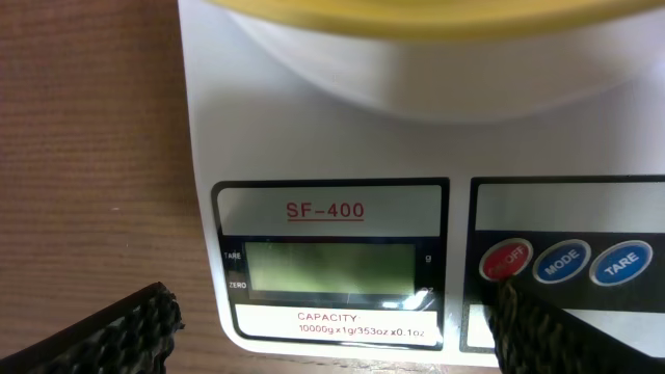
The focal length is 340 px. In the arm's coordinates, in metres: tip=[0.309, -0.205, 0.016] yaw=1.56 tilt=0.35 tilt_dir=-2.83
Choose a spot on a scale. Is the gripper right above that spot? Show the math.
Scale: at (375, 212)
Spot straight below the gripper: (335, 293)
Error right in the picture: about 0.012 m
Error up in the picture: about 0.026 m
Picture right, in the arm's axes = (cos(yaw), sin(yaw)) = (cos(1.56), sin(1.56)) = (0.011, 1.000)
Picture up, in the arm's axes = (-sin(yaw), cos(yaw)) = (-1.000, 0.011)
Move = error right * picture right + error up * picture up = 0.012 * (0.011, 1.000) + 0.026 * (-1.000, 0.011) = (-0.026, 0.012) m
Goal = tip + move = (0.309, -0.205) + (-0.026, 0.012) = (0.283, -0.193) m
Length of the move = sqrt((-0.026)^2 + 0.012^2) = 0.029 m
Lined up (within 0.02 m)? 0.029 >= 0.02, so no
